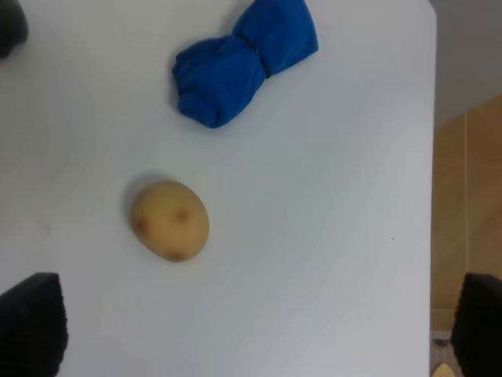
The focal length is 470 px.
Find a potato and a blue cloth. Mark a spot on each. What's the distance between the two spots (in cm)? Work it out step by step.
Potato: pixel (169, 221), depth ≈ 40.2 cm
Blue cloth: pixel (218, 72), depth ≈ 42.9 cm
Offset in the image plane ≈ 13.9 cm
Depth offset = 42.9 - 40.2 = 2.7 cm
Total distance = sqrt(offset in the image plane^2 + depth offset^2) = sqrt(13.9^2 + 2.7^2) = 14.2 cm
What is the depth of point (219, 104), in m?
0.43
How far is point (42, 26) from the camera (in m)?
0.46
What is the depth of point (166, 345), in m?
0.44
